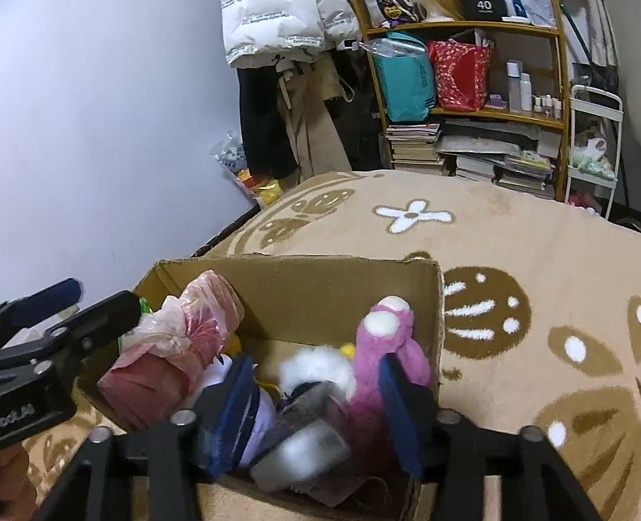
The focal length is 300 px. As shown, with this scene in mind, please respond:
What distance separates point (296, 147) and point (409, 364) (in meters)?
1.08

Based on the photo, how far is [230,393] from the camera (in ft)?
0.28

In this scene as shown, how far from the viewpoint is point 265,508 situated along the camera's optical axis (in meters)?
0.16

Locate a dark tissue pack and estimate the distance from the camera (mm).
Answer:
[307,446], 107 mm

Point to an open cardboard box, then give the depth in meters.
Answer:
[317, 282], 0.207 meters

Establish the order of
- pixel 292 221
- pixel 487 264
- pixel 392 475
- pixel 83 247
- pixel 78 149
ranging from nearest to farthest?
pixel 392 475
pixel 487 264
pixel 292 221
pixel 78 149
pixel 83 247

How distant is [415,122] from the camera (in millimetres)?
964

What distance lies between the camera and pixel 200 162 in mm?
1114

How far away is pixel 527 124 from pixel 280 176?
956mm

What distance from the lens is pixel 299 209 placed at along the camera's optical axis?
1.730 feet

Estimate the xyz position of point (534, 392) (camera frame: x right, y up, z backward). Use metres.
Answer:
(0.174, -0.102, -0.177)

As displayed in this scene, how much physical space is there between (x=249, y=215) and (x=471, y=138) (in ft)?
3.36

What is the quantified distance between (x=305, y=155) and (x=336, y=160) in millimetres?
121

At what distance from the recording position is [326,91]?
1.00m

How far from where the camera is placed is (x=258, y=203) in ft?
4.18

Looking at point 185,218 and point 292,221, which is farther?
point 185,218

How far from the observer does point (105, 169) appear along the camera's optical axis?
82.2 centimetres

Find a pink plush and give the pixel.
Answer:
(390, 349)

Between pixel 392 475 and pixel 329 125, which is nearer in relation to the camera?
pixel 392 475

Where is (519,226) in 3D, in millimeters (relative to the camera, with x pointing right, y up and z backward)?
(264, 50, -333)
